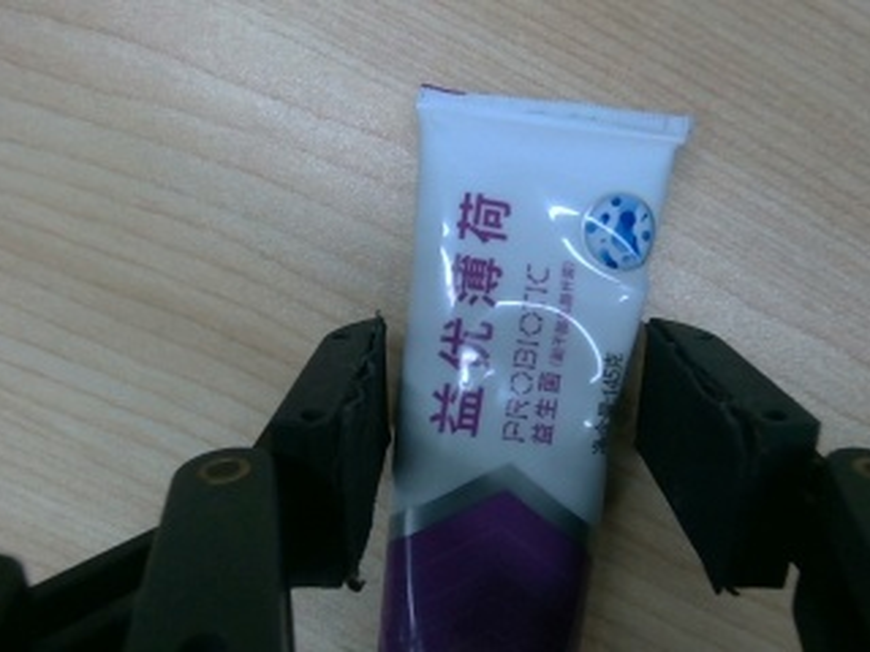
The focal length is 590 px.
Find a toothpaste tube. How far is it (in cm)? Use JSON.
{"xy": [542, 169], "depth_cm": 9.6}
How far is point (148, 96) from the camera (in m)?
0.11
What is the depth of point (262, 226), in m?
0.11
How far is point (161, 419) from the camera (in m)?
0.12
